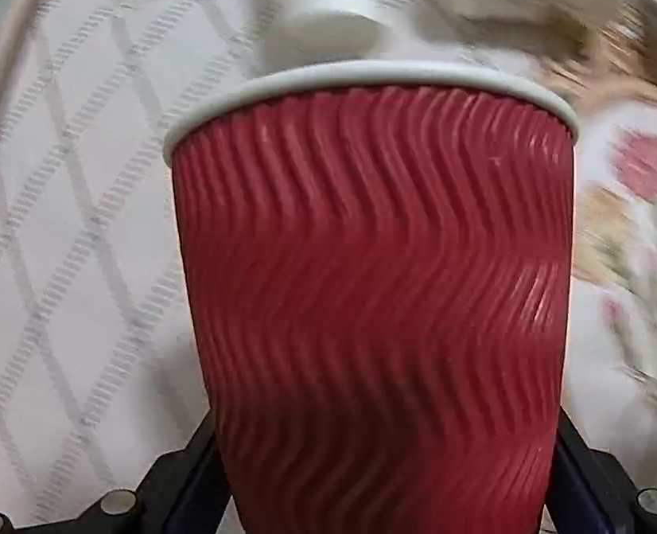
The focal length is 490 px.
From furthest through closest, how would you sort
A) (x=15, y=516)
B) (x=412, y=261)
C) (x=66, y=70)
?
(x=66, y=70), (x=15, y=516), (x=412, y=261)

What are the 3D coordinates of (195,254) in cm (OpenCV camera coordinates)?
(-2.2, -0.2, 7.9)

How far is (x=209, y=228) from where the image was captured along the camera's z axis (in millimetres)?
74

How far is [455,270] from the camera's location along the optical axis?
0.06 meters

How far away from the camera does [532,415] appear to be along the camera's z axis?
2.87 inches

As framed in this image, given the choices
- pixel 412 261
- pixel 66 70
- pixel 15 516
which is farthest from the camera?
pixel 66 70

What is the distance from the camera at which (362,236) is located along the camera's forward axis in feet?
0.20

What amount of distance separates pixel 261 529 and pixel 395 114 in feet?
0.25

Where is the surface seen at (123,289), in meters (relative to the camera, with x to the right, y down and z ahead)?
(-0.108, 0.011, 0.240)

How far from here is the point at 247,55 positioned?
25.9 centimetres

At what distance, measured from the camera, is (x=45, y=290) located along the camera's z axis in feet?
0.80

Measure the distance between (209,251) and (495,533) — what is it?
0.222 feet

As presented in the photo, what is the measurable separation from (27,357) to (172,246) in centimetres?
11.2

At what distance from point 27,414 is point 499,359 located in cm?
26.8

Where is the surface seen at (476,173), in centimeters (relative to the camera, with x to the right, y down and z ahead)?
(2.0, -1.3, 6.3)

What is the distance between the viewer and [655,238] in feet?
0.72

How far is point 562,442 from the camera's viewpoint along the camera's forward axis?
8.5 cm

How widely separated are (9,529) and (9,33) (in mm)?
370

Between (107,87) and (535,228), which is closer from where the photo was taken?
(535,228)

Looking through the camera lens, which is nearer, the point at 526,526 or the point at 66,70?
the point at 526,526

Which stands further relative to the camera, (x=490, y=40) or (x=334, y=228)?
(x=490, y=40)

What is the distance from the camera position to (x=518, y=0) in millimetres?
217

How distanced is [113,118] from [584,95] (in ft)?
0.89
